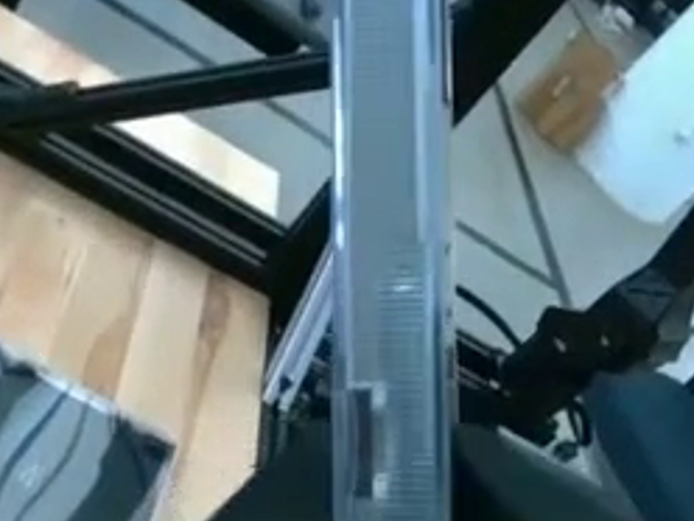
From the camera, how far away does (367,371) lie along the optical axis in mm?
88

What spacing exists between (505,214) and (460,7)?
3.051m

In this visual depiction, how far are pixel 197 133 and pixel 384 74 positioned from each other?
711 millimetres

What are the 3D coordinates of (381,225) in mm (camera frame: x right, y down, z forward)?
(3, -3, 90)

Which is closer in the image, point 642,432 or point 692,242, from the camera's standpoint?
point 692,242

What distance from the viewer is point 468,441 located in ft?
0.324

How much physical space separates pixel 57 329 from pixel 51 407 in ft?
0.198

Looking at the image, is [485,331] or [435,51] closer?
[435,51]

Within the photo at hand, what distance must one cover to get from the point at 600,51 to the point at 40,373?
14.272 feet

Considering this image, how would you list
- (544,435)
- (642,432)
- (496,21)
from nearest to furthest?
1. (496,21)
2. (544,435)
3. (642,432)

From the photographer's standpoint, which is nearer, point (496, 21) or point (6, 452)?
point (6, 452)

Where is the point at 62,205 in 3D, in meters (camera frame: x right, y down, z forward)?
(-0.192, -0.036, 0.610)

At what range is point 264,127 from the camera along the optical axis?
2.867 meters

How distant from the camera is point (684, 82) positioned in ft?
14.321

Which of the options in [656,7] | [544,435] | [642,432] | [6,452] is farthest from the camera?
[656,7]

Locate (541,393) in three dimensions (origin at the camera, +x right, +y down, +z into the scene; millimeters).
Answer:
(164, 113, 766)

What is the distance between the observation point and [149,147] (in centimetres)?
68.5

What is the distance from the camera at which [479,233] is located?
328.4cm

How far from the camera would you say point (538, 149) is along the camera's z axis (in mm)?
4412

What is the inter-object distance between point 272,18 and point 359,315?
2.903ft

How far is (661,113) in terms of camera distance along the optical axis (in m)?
4.414

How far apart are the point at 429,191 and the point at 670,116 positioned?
15.153 feet

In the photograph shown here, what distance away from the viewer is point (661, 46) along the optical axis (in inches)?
173.46
